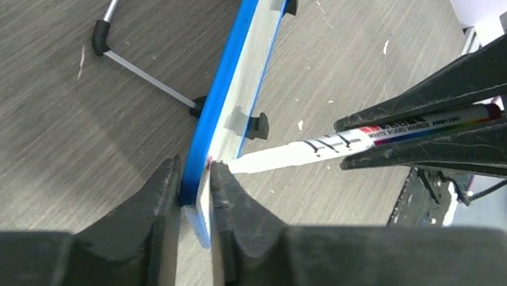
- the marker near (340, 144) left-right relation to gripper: right
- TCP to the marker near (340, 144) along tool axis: 2 centimetres
